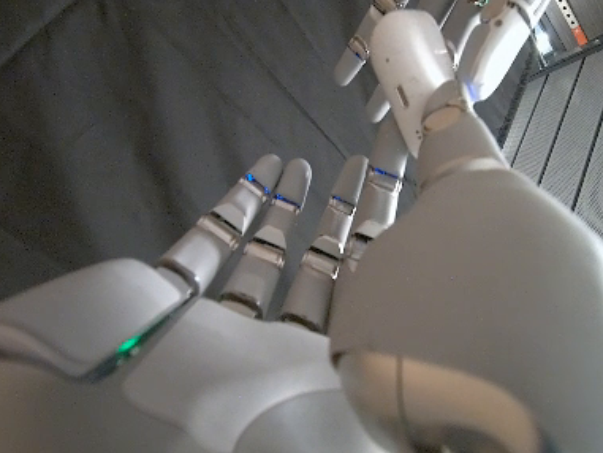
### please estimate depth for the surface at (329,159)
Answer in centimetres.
62.6 centimetres

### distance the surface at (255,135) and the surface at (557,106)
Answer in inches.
76.0 inches

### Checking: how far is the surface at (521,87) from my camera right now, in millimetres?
970 millimetres

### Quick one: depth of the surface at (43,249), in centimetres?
42.3 centimetres

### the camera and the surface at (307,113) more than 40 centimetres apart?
Yes

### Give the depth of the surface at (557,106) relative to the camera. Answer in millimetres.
1786 millimetres

